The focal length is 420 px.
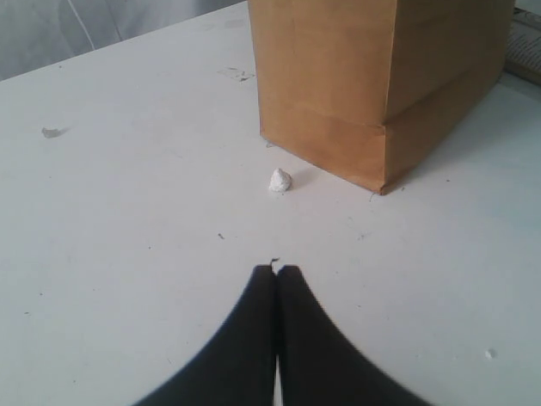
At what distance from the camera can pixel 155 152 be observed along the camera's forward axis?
0.427 meters

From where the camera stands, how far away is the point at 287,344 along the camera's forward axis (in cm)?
8.0

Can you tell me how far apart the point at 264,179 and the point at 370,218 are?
101 millimetres

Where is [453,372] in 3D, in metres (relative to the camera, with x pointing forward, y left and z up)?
(0.233, -0.098, -0.090)

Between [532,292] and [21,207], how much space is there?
1.349ft

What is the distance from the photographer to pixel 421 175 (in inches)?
13.55

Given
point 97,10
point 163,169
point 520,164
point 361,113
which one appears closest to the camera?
point 361,113

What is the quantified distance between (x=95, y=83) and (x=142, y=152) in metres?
0.204

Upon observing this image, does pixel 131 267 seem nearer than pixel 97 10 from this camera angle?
Yes

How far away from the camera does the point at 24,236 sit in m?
0.365

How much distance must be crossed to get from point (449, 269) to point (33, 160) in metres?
0.413

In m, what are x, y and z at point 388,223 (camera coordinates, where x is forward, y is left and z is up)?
(0.314, -0.087, -0.015)

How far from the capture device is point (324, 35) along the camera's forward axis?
28.0cm

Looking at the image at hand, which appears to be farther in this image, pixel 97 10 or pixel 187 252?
pixel 97 10

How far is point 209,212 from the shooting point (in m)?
0.351

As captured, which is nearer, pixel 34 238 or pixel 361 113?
pixel 361 113

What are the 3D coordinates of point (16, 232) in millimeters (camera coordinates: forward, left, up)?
(369, 218, -25)

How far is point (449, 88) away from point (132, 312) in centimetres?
29.5

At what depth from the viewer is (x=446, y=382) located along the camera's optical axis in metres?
0.230

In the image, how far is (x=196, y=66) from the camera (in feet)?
1.838

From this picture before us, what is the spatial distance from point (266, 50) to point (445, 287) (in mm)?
216

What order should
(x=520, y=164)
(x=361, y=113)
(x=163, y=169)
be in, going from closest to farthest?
(x=361, y=113) < (x=520, y=164) < (x=163, y=169)

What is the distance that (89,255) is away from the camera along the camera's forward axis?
1.106ft
